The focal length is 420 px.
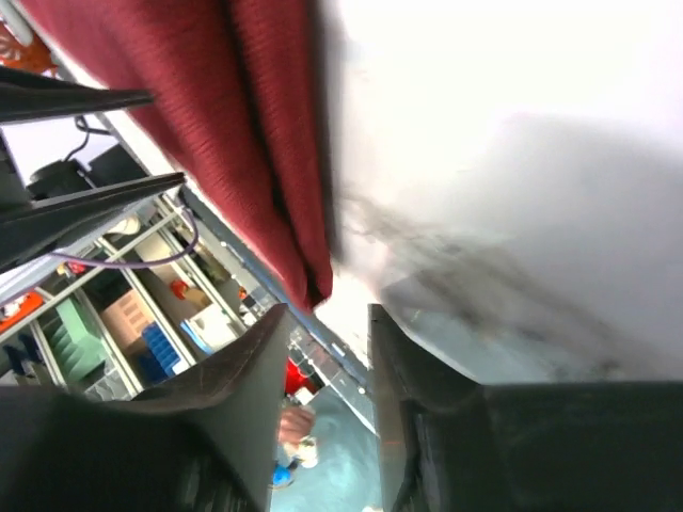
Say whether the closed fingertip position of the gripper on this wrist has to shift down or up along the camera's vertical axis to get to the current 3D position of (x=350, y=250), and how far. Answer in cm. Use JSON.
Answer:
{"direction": "up", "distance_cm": 2.2}

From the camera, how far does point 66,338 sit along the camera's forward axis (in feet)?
8.032

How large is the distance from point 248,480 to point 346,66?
0.302 ft

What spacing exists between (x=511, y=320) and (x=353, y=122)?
0.049m

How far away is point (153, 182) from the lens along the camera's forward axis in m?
0.169

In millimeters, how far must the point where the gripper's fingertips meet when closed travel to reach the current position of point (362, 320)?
50

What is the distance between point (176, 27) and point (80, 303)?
2.940 meters

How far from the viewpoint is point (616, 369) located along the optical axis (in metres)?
0.066

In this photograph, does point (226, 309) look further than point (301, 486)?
Yes

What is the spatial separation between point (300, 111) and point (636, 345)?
0.224 feet

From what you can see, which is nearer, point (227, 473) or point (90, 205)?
point (227, 473)

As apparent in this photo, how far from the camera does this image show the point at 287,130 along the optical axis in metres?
0.085

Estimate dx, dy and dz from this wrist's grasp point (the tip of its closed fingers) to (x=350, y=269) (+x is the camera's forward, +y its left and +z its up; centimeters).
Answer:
(0.2, -0.8, 1.6)

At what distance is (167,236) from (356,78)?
2859 mm

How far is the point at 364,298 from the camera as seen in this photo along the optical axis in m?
0.164

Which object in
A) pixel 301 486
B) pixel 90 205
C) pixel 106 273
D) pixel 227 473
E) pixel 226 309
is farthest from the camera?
pixel 106 273

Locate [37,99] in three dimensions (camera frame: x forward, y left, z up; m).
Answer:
(0.142, 0.105, 0.054)

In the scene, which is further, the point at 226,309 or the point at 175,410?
the point at 226,309

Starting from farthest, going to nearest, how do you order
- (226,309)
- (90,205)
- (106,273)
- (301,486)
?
(106,273) > (226,309) > (301,486) > (90,205)

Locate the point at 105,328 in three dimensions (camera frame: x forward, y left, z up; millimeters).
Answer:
(2442, 1407, -410)

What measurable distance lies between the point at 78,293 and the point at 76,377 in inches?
19.63

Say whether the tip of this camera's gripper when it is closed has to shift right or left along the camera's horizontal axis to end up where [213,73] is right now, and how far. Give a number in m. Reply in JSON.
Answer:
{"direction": "left", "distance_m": 0.019}

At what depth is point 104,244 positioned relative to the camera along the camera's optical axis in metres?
2.536

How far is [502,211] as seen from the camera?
62 millimetres

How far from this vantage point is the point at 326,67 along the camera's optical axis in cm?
7.2

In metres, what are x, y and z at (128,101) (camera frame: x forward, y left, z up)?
(0.157, 0.081, 0.059)

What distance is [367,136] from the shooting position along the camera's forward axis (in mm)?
77
